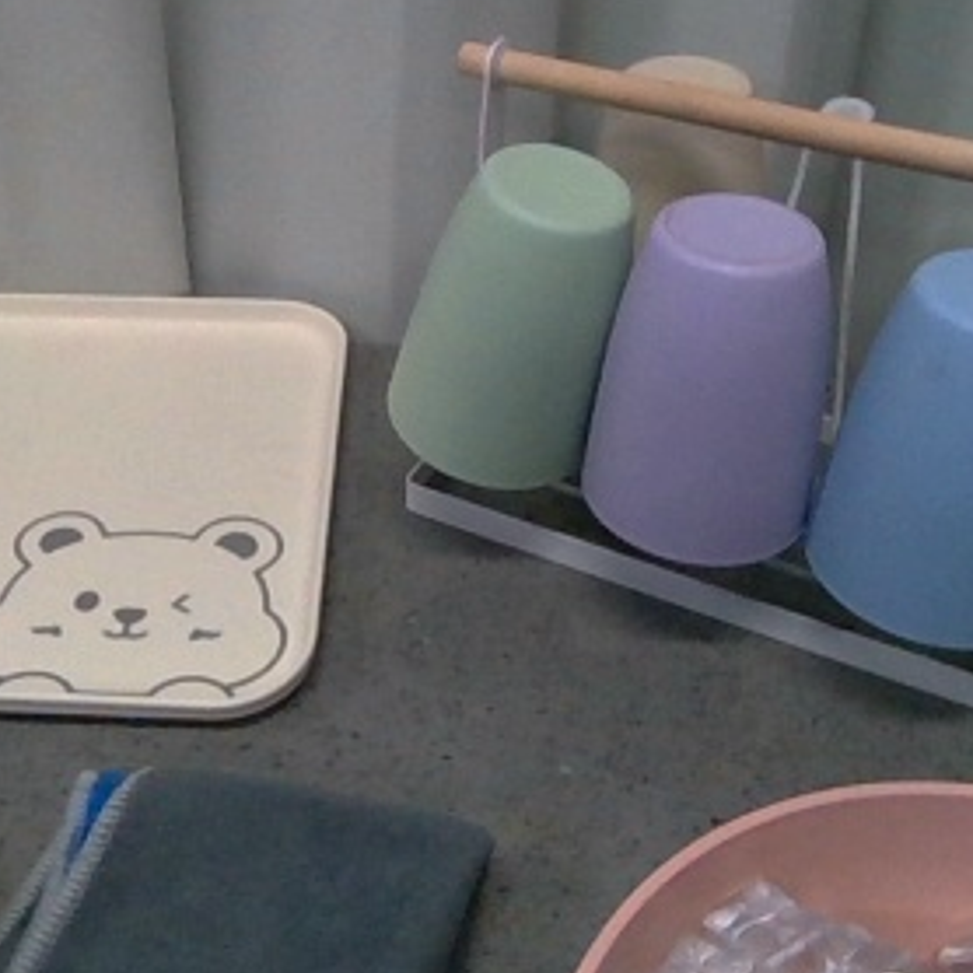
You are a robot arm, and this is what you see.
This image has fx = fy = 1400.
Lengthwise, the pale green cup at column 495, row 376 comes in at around 12.4 cm.
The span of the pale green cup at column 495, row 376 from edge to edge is 6.9 cm.
